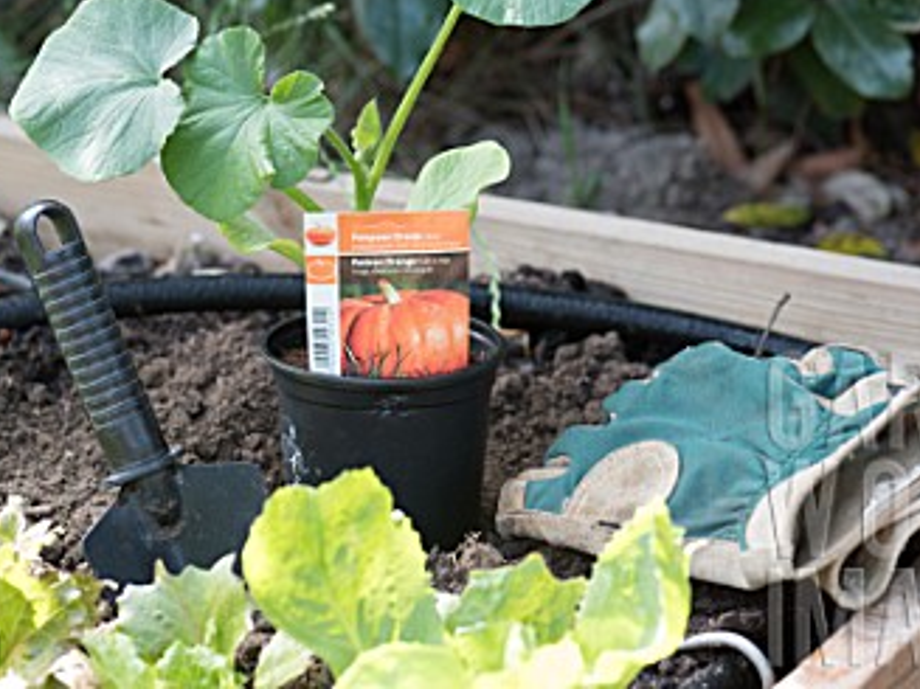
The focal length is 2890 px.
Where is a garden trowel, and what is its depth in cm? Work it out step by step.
Position in the image: (130, 426)
Endpoints: (32, 206), (198, 566)
Size in the image = √((198 - 32)² + (566 - 206)²) = 396 px
Physical size ≈ 19.1 cm
Depth = focal length · physical size / size in the image = 2890 · 19.1 / 396 = 139.4 cm
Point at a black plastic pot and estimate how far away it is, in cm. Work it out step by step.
Position in the image: (392, 431)
Endpoints: (277, 386), (482, 462)
Size in the image = √((482 - 277)² + (462 - 386)²) = 219 px
Physical size ≈ 10.7 cm
Depth = focal length · physical size / size in the image = 2890 · 10.7 / 219 = 141.2 cm
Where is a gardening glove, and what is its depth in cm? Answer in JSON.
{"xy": [777, 473], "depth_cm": 141.4}
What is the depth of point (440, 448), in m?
1.412
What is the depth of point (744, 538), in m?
1.375
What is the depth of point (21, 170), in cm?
209.6
